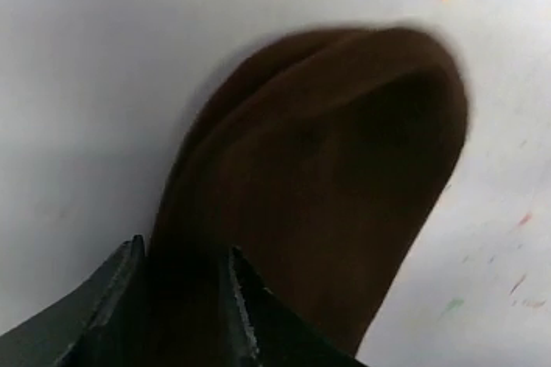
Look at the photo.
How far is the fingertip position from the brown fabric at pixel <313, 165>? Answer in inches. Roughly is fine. 2 inches
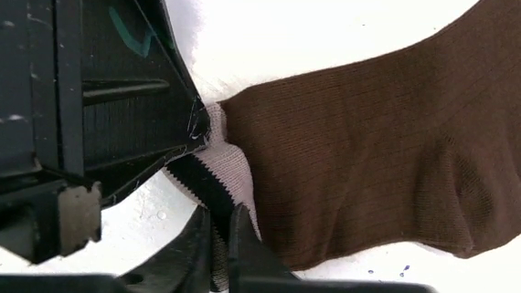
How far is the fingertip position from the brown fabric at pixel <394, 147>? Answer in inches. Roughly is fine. 3 inches
